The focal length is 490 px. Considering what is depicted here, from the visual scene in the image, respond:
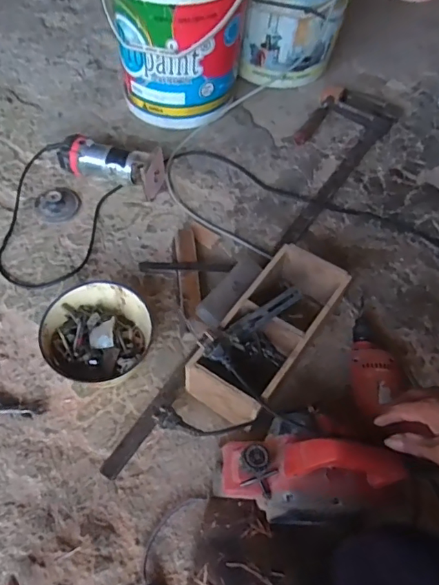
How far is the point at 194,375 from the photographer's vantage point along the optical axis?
735 millimetres

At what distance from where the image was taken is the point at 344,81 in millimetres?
1285

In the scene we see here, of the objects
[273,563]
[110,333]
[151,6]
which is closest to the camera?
[273,563]

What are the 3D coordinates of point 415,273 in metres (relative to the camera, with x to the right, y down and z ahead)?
(0.371, -0.032, 0.999)

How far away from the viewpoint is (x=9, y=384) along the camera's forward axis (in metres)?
0.797

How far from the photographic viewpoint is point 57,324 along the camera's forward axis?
78.7 centimetres

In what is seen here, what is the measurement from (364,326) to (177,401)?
34.8 centimetres

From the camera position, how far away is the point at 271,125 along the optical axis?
1.221 meters

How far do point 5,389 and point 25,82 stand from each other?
845mm

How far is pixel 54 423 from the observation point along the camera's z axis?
769mm

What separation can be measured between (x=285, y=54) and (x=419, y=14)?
1.796ft

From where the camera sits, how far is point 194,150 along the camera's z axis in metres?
1.146

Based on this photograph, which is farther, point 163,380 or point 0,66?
point 0,66

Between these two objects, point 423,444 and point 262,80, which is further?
point 262,80

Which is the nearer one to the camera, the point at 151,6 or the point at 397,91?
the point at 151,6

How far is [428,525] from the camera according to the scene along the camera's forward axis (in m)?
0.667

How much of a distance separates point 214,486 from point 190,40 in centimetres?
83.6

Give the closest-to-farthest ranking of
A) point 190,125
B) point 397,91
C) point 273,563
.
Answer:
point 273,563 < point 190,125 < point 397,91

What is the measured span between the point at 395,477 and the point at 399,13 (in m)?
1.357

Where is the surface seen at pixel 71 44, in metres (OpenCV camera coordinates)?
(-0.409, -0.671, 1.359)

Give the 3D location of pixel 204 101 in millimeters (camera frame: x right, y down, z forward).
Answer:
(-39, -417, 1126)

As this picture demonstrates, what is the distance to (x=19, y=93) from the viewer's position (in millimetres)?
1219

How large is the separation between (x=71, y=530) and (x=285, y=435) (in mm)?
343
